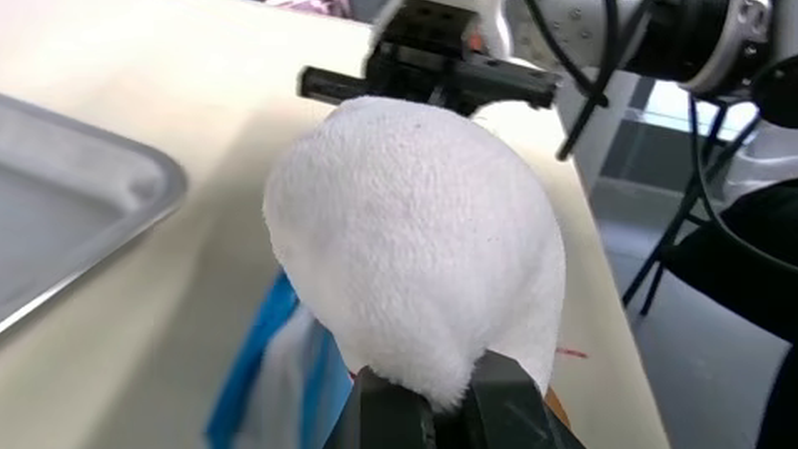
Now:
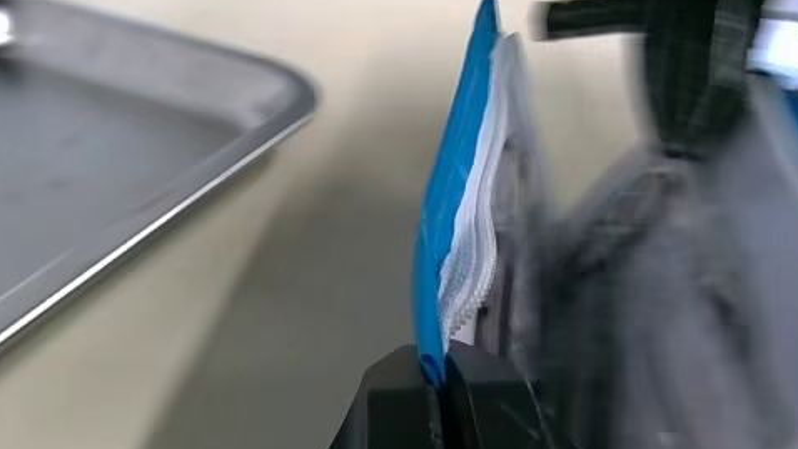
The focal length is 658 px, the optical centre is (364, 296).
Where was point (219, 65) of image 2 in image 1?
[106, 150]
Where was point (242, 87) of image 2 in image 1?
[127, 170]
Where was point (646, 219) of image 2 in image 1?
hidden
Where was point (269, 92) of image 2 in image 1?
[149, 177]
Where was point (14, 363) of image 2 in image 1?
out of view
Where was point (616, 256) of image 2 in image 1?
hidden
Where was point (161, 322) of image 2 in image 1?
[33, 390]
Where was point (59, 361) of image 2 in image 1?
out of view
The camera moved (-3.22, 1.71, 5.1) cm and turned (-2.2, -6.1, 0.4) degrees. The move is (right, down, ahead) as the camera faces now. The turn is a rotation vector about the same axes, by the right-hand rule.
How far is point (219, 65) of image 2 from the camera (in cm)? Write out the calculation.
Match in image 1: (106, 150)
Lens distortion: small
With the camera's turn undone = (106, 150) rotated by (2.2, 6.1, -0.4) degrees = (181, 130)
Disparity in y = 130 − 65 = 65 px
Pixels from centre = 130 − 296 = -166 px
Depth = (focal length × move down − pixels from centre × move ahead) / disparity = (658 × 1.71 − (-166) × 5.1) / 65 = (1125.18 − (-846.6)) / 65 = 1971.78 / 65 = 30.3 cm
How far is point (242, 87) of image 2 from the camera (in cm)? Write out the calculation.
Match in image 1: (127, 170)
Lens distortion: small
With the camera's turn undone = (127, 170) rotated by (2.2, 6.1, -0.4) degrees = (201, 149)
Disparity in y = 149 − 87 = 62 px
Pixels from centre = 149 − 296 = -147 px
Depth = (focal length × move down − pixels from centre × move ahead) / disparity = (658 × 1.71 − (-147) × 5.1) / 62 = (1125.18 − (-749.7)) / 62 = 1874.88 / 62 = 30.2 cm
